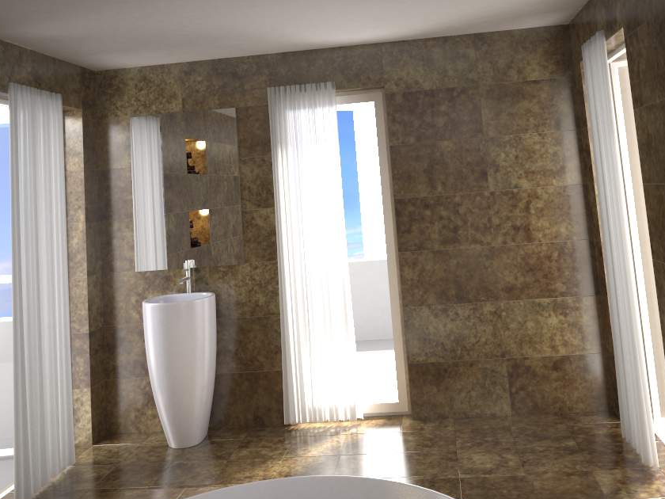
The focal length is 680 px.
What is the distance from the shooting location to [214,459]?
439 centimetres

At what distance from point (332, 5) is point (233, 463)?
8.77ft

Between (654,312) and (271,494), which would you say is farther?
(654,312)

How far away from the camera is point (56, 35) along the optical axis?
375cm

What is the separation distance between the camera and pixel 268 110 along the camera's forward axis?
184 inches

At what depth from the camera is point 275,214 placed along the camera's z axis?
15.5ft

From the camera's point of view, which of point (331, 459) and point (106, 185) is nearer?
point (331, 459)

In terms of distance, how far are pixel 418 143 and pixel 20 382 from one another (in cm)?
270

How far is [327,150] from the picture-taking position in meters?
4.61

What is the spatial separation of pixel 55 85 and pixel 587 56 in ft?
10.8

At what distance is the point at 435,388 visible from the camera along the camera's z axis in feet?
15.4

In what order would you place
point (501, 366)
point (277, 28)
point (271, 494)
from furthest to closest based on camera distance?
1. point (501, 366)
2. point (277, 28)
3. point (271, 494)

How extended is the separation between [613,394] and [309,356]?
194 centimetres

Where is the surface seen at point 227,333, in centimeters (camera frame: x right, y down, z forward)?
(-70, 54, 486)

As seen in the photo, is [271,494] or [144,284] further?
[144,284]

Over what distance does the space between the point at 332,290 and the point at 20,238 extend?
1.92m

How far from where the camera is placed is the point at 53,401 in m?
4.28

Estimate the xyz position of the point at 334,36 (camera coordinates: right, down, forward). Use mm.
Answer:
(8, -1356, 4233)

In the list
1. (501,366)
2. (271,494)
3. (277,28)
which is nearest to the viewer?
(271,494)

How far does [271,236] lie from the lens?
4.76 meters

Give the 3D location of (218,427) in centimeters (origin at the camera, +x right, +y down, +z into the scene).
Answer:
(-76, 115, 493)

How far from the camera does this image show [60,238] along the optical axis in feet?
14.3

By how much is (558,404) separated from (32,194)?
11.3ft
